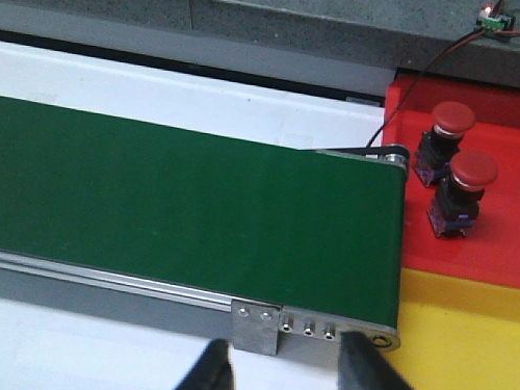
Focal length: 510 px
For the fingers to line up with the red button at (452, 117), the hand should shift 145 millimeters right.
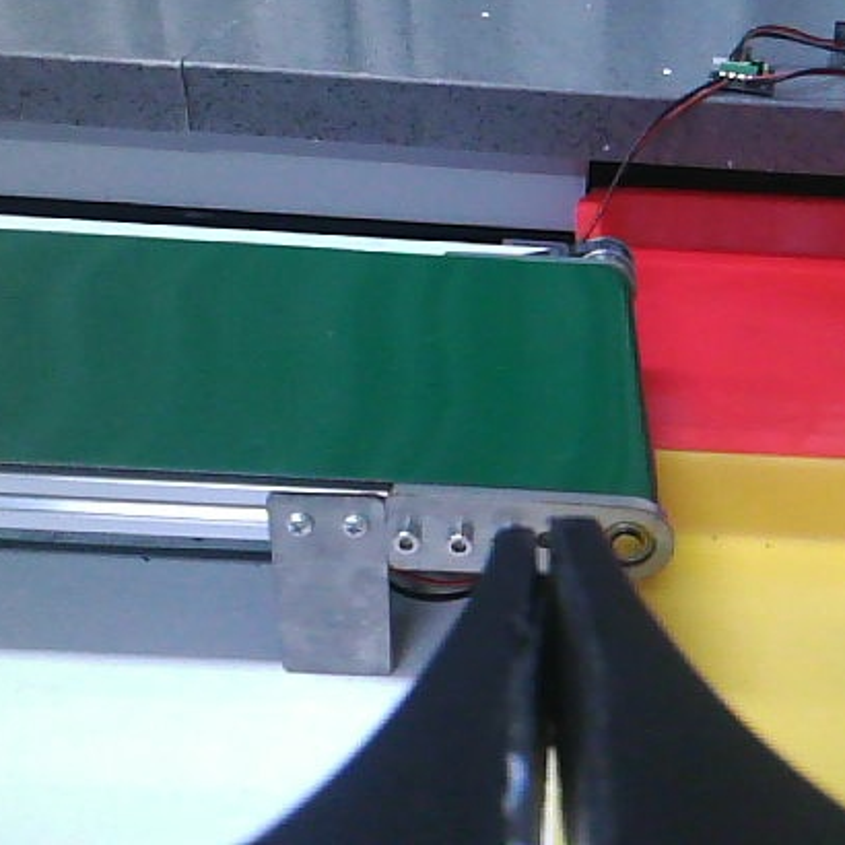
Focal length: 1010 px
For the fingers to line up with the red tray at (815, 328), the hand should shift 135 millimeters right.
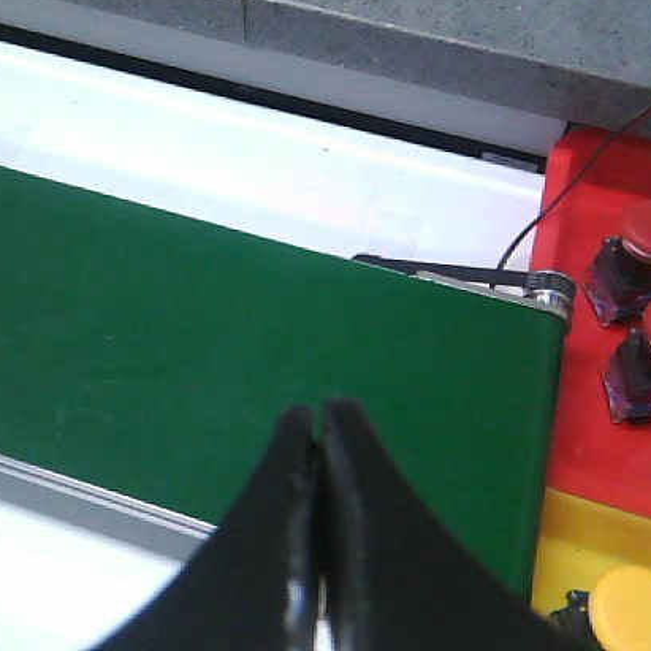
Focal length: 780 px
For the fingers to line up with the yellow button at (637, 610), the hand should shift 117 millimeters right.
